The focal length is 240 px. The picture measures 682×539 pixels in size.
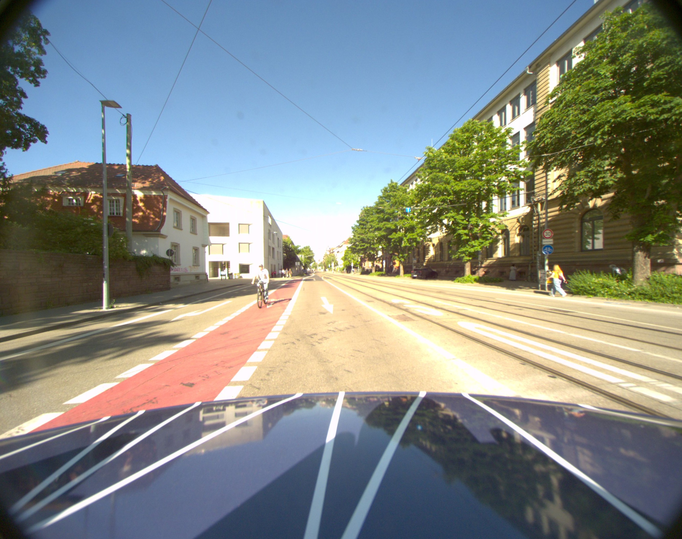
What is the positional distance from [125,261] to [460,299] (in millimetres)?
18825

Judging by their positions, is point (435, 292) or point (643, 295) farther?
point (435, 292)

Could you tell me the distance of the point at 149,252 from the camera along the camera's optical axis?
18460 mm

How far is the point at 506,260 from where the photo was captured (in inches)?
979

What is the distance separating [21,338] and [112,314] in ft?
10.4

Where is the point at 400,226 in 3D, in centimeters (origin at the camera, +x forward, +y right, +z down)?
(3629, 888, -685)

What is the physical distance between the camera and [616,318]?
7.59 metres

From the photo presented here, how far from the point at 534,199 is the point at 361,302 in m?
19.8

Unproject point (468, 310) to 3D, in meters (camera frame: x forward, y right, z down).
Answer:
(8.92, 4.70, 1.42)

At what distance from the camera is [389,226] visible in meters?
34.5

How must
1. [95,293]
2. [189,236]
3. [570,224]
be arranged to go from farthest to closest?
[189,236] > [570,224] > [95,293]

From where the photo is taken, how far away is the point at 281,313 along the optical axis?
9307mm

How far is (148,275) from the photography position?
1599 cm

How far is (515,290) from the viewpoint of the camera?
52.9 feet

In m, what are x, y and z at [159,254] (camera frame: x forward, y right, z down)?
(18.61, -14.24, -1.37)

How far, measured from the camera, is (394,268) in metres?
62.1

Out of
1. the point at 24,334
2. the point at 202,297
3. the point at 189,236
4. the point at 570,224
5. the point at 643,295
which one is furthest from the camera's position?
the point at 189,236

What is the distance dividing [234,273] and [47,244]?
89.7 feet

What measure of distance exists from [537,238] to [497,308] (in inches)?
660

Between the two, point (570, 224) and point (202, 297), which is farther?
point (570, 224)

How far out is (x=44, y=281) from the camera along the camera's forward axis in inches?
384

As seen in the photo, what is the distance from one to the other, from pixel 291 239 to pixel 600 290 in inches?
2814

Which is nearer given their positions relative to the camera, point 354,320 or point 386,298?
point 354,320
